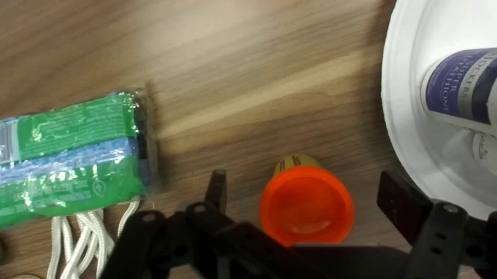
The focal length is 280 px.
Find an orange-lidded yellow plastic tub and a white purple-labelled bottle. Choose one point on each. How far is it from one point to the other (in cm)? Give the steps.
Orange-lidded yellow plastic tub: pixel (306, 207), depth ≈ 15.7 cm
White purple-labelled bottle: pixel (454, 85), depth ≈ 15.0 cm
Gap across the image ≈ 10.0 cm
Depth gap = 15.7 - 15.0 = 0.7 cm
Straight-line distance = √(gap across the image² + depth gap²) = √(10.0² + 0.7²) = 10.0 cm
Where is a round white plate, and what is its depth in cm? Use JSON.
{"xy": [399, 73], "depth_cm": 16.4}
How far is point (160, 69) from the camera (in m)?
0.198
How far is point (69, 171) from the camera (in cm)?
17.9
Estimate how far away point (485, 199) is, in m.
0.184
